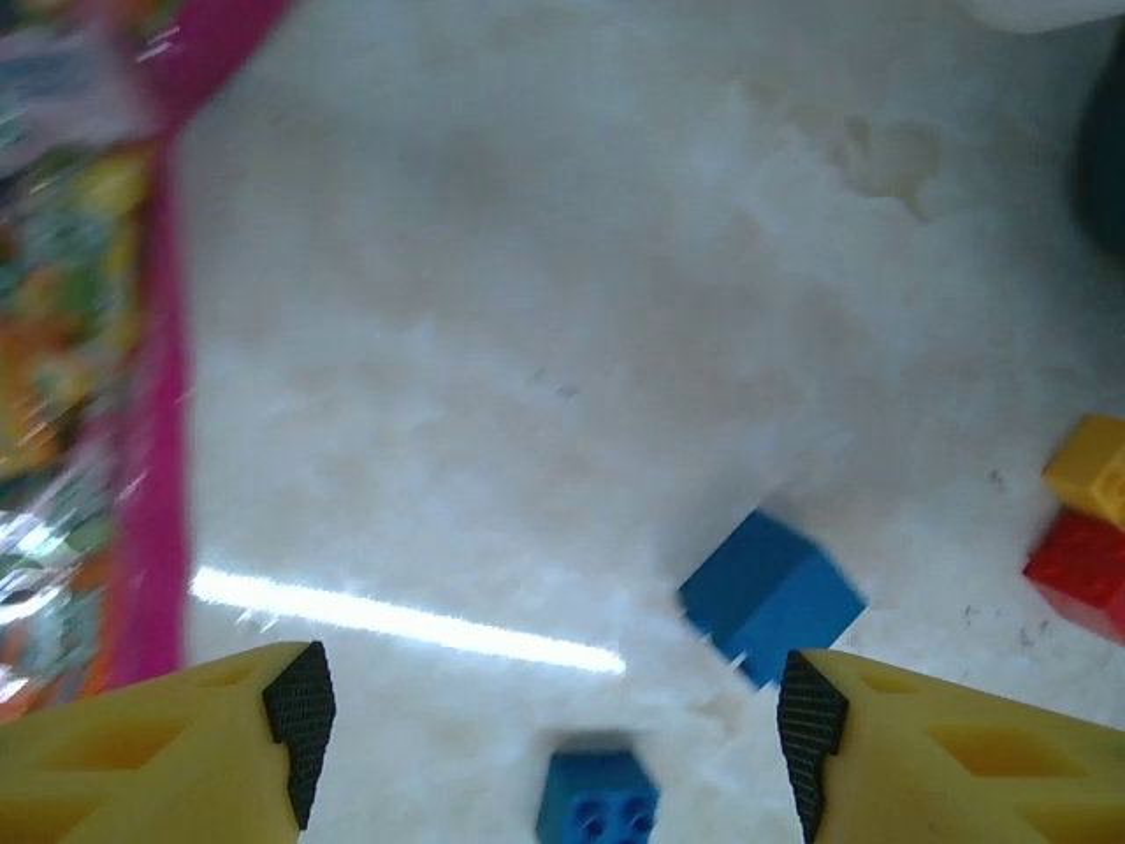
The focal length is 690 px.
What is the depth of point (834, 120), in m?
0.207
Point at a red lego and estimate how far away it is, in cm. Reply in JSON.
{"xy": [1081, 572], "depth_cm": 25.9}
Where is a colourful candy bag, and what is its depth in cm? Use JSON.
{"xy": [79, 352], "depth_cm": 13.3}
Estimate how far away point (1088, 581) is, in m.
0.256
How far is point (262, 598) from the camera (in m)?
0.184
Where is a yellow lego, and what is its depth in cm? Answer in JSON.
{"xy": [1090, 466], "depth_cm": 25.7}
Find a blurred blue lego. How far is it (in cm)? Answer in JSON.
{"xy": [774, 595], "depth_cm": 19.9}
